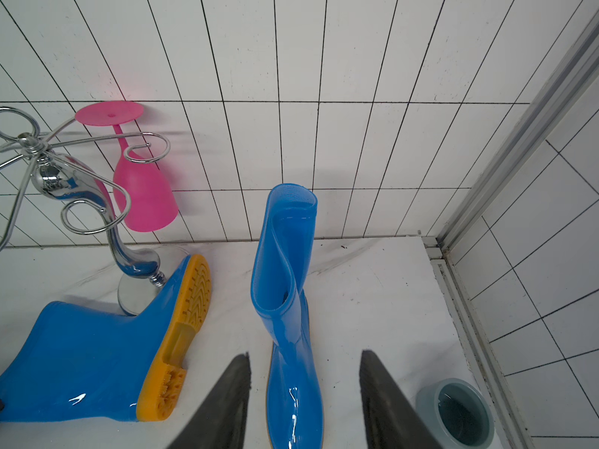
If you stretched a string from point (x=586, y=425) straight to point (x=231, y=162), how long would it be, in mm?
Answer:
624mm or so.
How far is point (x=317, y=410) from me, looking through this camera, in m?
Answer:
I'd say 0.343m.
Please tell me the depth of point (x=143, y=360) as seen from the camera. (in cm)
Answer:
I'd say 37.5cm.
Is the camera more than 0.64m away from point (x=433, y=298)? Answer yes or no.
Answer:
No.
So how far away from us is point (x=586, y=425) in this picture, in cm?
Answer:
Depth: 32.9cm.
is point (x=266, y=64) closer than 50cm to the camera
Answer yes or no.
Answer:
Yes.
